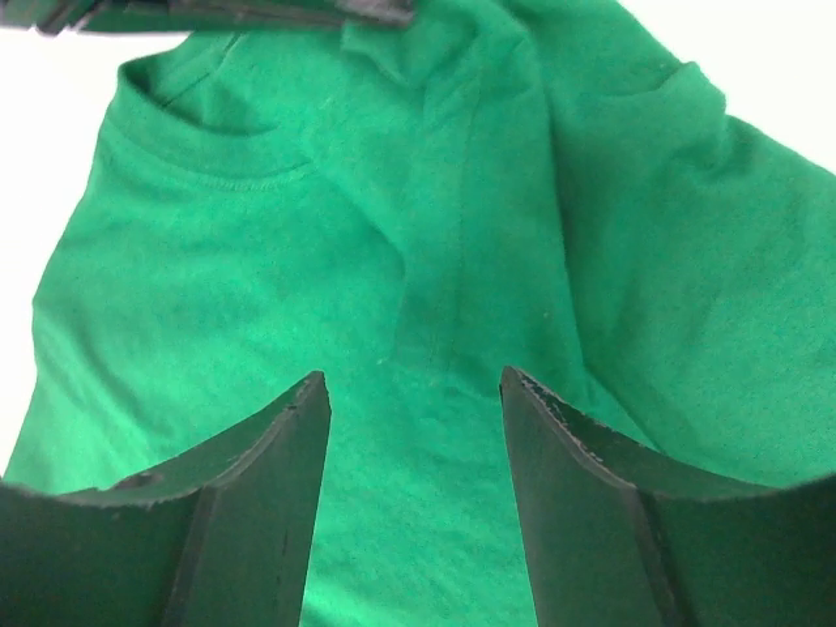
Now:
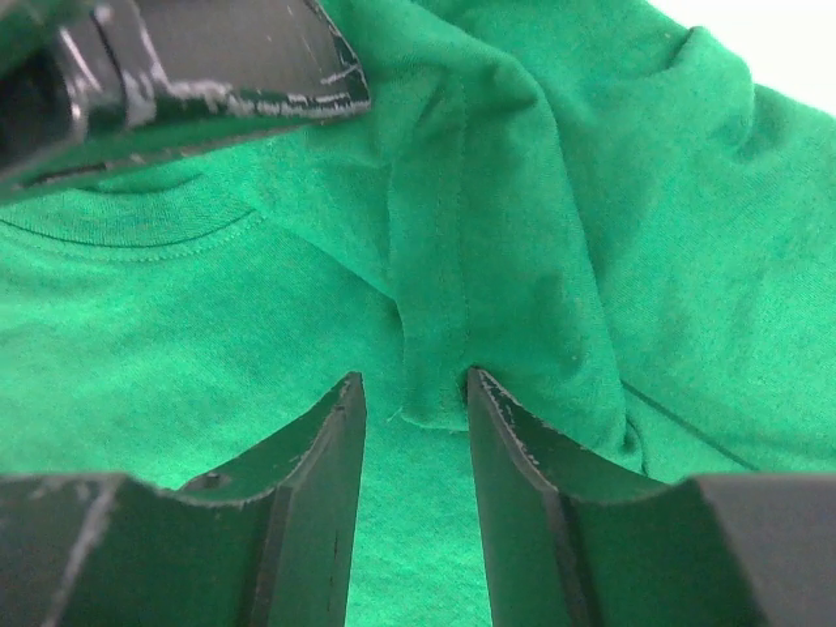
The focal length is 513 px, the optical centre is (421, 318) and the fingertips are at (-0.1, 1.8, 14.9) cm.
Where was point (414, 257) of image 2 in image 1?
[422, 221]
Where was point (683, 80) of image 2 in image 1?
[666, 103]
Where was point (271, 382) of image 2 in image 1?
[291, 300]
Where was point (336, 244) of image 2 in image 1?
[363, 198]
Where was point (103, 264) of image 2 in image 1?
[191, 184]
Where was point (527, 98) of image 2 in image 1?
[528, 81]
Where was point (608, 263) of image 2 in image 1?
[577, 255]
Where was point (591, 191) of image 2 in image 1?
[573, 189]
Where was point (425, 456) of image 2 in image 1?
[398, 394]
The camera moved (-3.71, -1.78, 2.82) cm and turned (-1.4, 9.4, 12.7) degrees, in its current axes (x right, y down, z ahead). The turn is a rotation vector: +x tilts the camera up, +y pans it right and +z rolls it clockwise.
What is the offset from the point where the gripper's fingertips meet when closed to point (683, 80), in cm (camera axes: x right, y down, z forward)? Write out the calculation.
Match in image 1: (666, 103)
Lens distortion: small
Without the rotation = (666, 103) rotated by (1.4, -9.4, -12.7) degrees = (521, 63)
Parallax in x = 521 − 683 = -162 px
Pixels from centre = 521 − 421 = 100 px
Depth = (focal length × move right − pixels from centre × move ahead) / parallax = (513 × (-3.71) − 100 × 2.82) / (-162) = (-1903.23 − 282) / (-162) = -2185.23 / (-162) = 13.5 cm
Right of the camera = (x − centre x) × depth / focal length = (683 − 421) × 13.5 / 513 = 6.9 cm
Down from the camera = (y − centre y) × depth / focal length = (80 − 318) × 13.5 / 513 = -6.3 cm
Offset = (right, down, depth) − fingertips = (6.9, -6.3, 13.5) − (-0.1, 1.8, 14.9) = (7.0, -8.1, -1.4) cm
Is that point where the fingertips would close? no
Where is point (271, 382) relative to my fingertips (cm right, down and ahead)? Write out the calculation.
Match in image 1: (291, 300)
Lens distortion: small
Without the rotation = (291, 300) rotated by (1.4, -9.4, -12.7) degrees = (195, 327)
Parallax in x = 195 − 271 = -76 px
Pixels from centre = 195 − 421 = -226 px
Depth = (focal length × move right − pixels from centre × move ahead) / parallax = (513 × (-3.71) − (-226) × 2.82) / (-76) = (-1903.23 − (-637.32)) / (-76) = -1265.91 / (-76) = 16.7 cm
Right of the camera = (x − centre x) × depth / focal length = (271 − 421) × 16.7 / 513 = -4.9 cm
Down from the camera = (y − centre y) × depth / focal length = (382 − 318) × 16.7 / 513 = 2.1 cm
Offset = (right, down, depth) − fingertips = (-4.9, 2.1, 16.7) − (-0.1, 1.8, 14.9) = (-4.8, 0.3, 1.8) cm
Is that point where the fingertips would close? maybe
